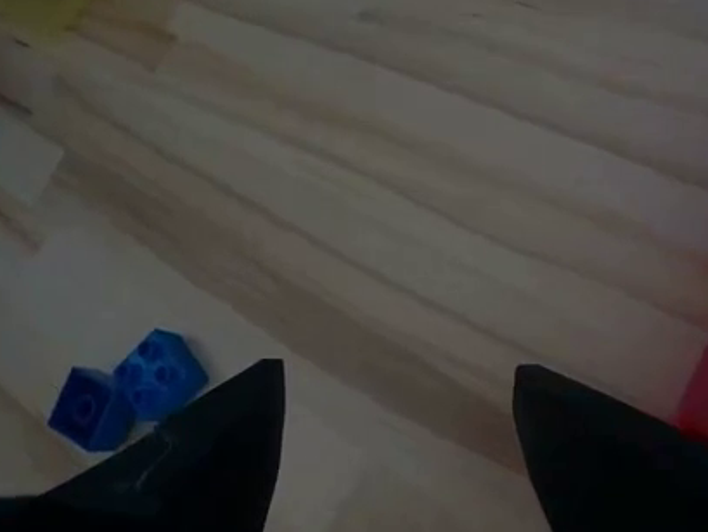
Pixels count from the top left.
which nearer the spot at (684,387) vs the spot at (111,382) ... the spot at (684,387)
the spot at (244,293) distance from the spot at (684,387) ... 195 millimeters
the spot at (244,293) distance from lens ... 282 millimeters
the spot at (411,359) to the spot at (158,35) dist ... 262 millimeters
